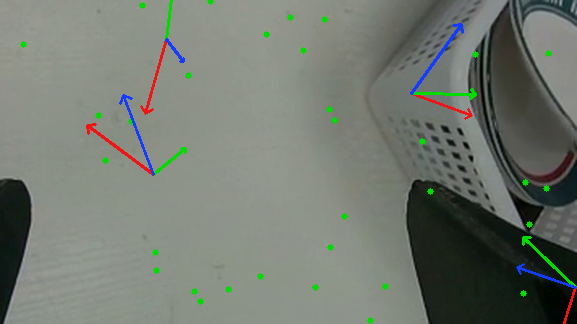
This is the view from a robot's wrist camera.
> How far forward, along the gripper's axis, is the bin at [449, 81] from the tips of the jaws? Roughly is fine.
0.16 m
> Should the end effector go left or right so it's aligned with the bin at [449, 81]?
right
